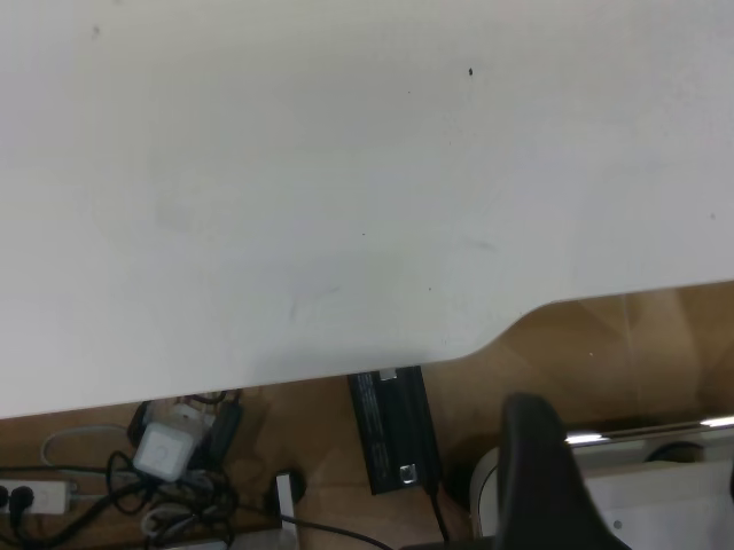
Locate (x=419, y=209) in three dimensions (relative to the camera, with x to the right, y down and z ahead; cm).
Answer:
(2.5, -4.2, 39.2)

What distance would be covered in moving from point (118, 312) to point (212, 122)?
0.118 metres

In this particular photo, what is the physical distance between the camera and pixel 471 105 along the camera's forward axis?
0.396 metres

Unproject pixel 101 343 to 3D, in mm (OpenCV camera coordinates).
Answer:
(-149, 33, 386)

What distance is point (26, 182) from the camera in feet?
1.287

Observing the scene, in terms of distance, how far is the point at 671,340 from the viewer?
1.261 metres

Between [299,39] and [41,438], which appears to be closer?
[299,39]

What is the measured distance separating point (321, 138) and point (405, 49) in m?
0.069

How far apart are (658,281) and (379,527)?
36.93 inches

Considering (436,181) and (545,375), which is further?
(545,375)

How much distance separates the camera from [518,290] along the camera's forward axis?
15.29 inches

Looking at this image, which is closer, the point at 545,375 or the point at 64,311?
the point at 64,311

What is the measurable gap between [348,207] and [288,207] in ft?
0.109

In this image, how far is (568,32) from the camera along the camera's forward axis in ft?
1.308

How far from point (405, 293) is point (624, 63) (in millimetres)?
179

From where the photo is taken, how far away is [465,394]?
1256 millimetres

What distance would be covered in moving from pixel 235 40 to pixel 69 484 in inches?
40.00

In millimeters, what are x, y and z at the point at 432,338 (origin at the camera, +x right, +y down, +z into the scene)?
(32, 30, 386)

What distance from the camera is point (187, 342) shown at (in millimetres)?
386

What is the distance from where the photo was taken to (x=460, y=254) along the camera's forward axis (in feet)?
1.279

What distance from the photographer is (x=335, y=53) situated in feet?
1.305
